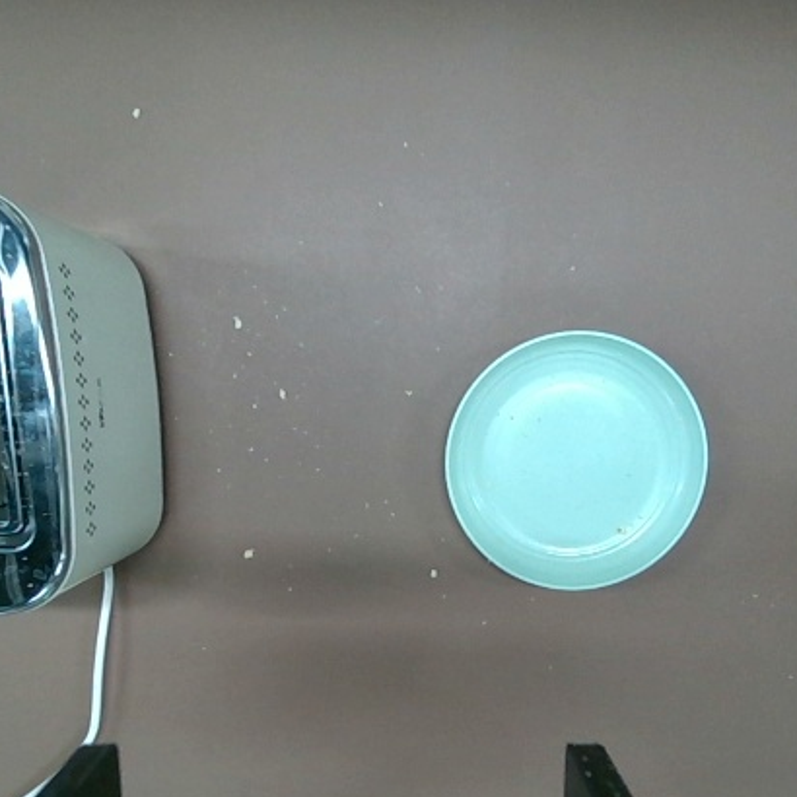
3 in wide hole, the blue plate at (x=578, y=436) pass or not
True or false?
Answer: false
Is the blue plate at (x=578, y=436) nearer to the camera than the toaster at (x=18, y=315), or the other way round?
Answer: the toaster
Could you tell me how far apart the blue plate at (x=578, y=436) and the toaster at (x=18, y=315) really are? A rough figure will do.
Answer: roughly 39 cm
